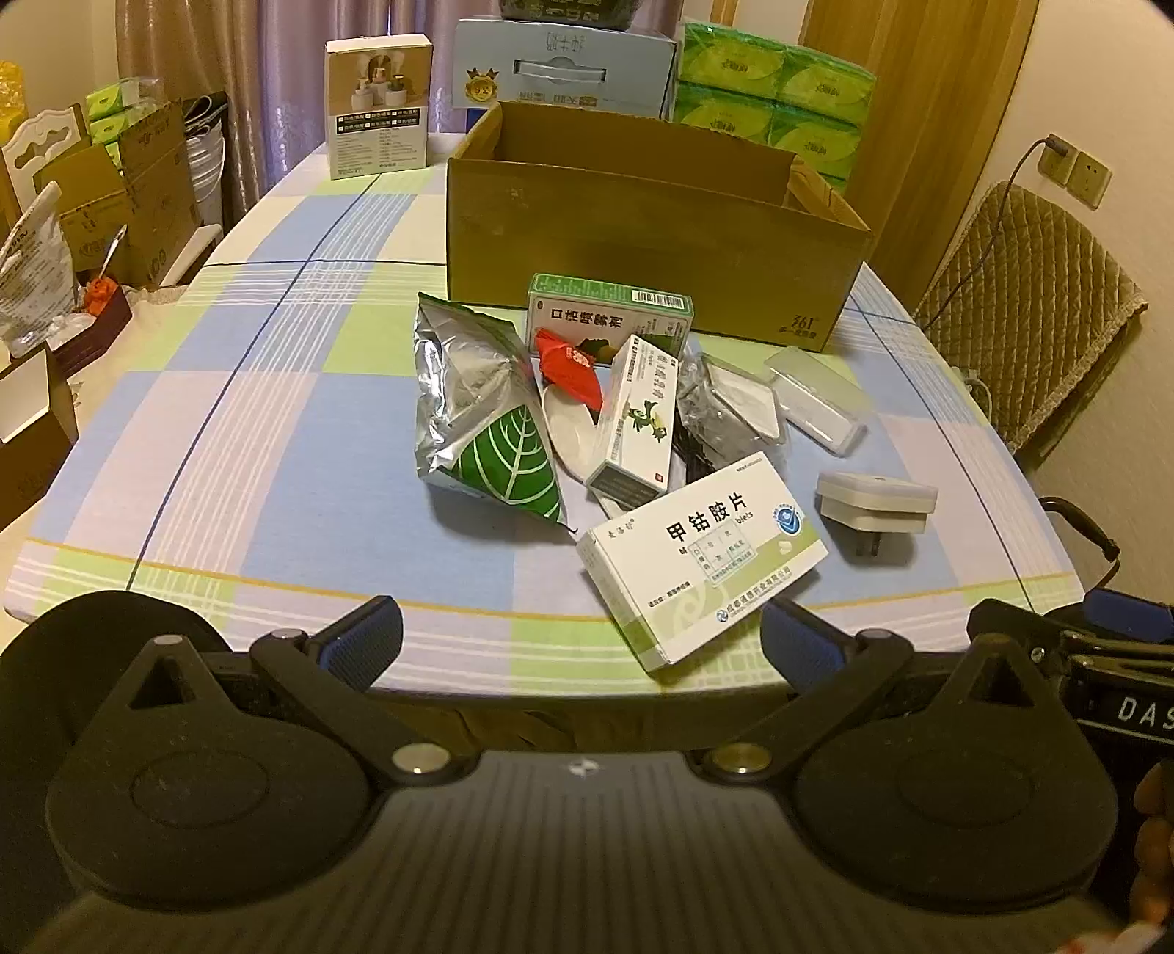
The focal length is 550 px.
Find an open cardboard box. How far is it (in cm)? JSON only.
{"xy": [646, 221], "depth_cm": 37.3}
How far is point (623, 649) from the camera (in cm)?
25.5
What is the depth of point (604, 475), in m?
0.295
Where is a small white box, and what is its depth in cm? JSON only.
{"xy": [378, 107], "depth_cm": 54.4}
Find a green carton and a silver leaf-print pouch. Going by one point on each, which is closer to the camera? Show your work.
Green carton: at (610, 316), depth ~ 37.2 cm
Silver leaf-print pouch: at (485, 419), depth ~ 28.4 cm
Depths: 28.4 < 37.2
Answer: silver leaf-print pouch
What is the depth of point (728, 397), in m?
0.328
